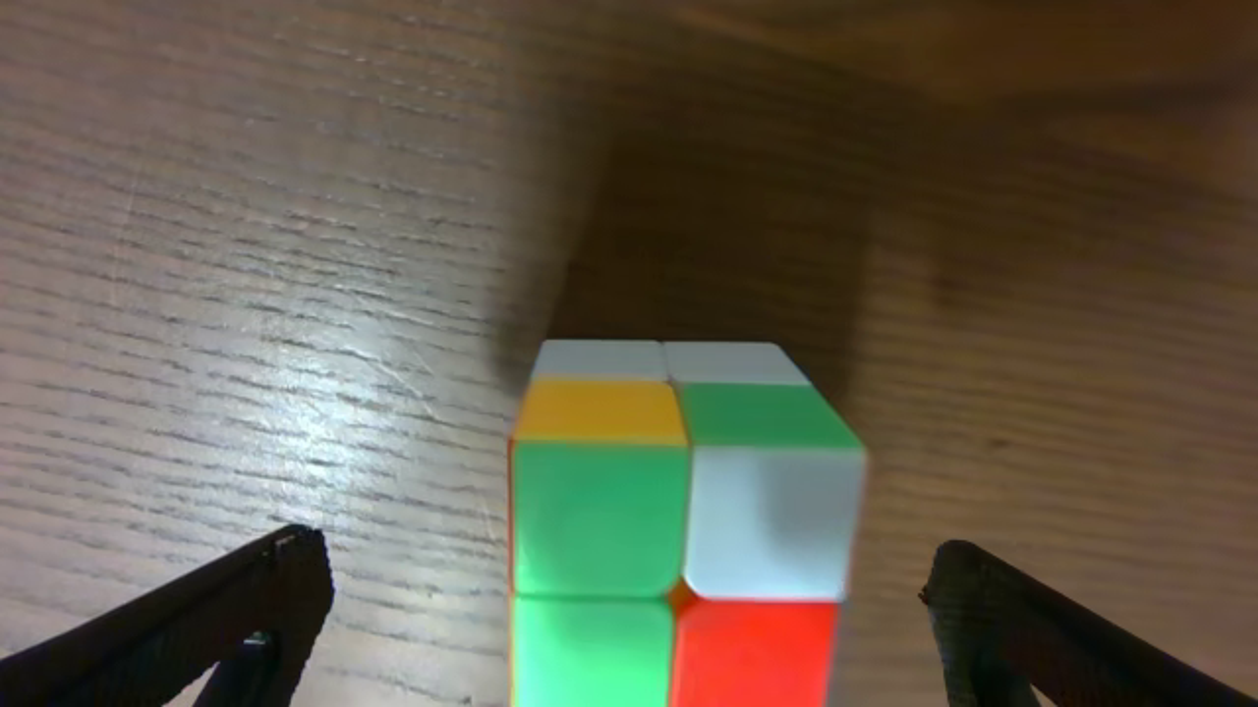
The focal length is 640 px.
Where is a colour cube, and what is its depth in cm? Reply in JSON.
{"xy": [688, 454], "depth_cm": 8.7}
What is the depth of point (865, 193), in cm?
12.6
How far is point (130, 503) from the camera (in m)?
0.143
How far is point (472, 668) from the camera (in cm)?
15.9
